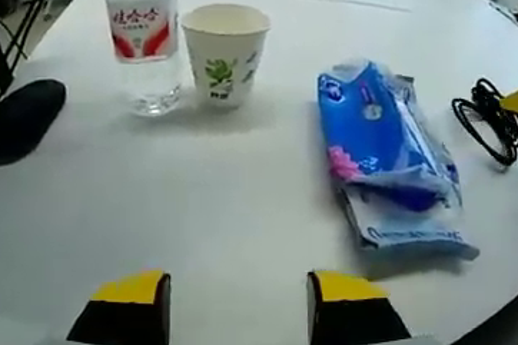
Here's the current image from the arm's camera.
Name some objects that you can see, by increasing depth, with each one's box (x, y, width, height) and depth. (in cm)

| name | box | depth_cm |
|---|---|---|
| blue wet wipes pack | [318, 60, 160, 199] | 19.4 |
| white paper cup | [180, 4, 90, 103] | 21.8 |

